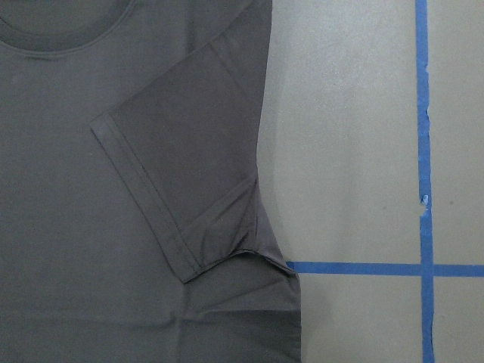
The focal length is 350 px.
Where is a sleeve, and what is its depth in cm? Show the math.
Pixel: (178, 141)
Opposite edges: (105, 151), (257, 138)
Apparent span = sqrt((257 - 105)**2 + (151 - 138)**2) = 153 px
True span ~ 14.4 cm
Distance from the camera = focal length * true span / apparent span = 350 * 14.4 / 153 = 32.9 cm
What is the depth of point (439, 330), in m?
0.29
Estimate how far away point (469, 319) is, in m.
0.29
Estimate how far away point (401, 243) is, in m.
0.30
